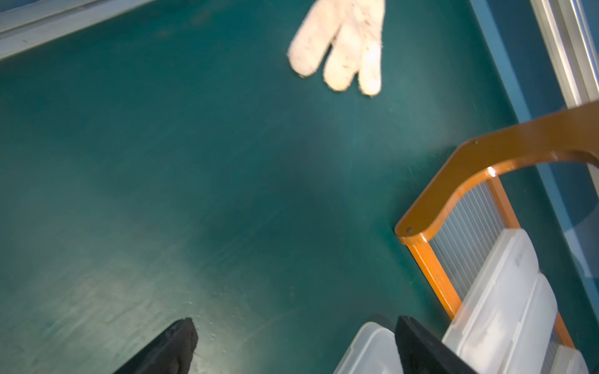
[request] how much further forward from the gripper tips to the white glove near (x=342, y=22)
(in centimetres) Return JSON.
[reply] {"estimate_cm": 19.8}
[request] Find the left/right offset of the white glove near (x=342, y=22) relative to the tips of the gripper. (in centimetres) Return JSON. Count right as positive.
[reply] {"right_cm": 4.6}
